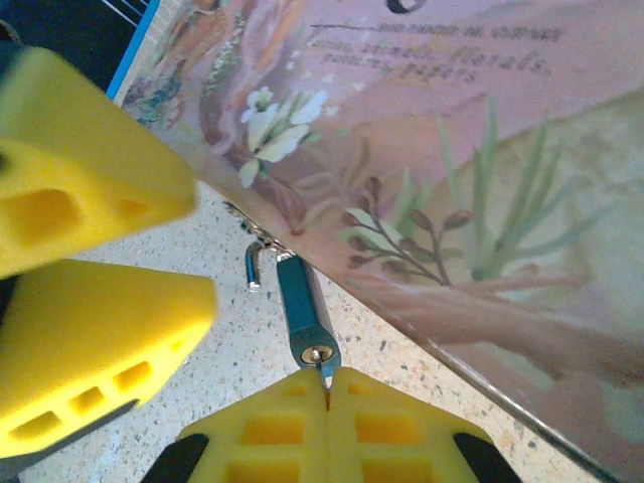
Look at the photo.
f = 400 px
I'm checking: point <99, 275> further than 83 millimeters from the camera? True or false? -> true
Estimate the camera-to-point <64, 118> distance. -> approx. 66 millimeters
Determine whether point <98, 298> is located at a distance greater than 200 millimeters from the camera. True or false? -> false
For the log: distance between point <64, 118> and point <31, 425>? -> approx. 76 millimeters
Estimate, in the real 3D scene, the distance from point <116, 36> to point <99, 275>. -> approx. 583 millimeters
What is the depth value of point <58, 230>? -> approx. 69 millimeters
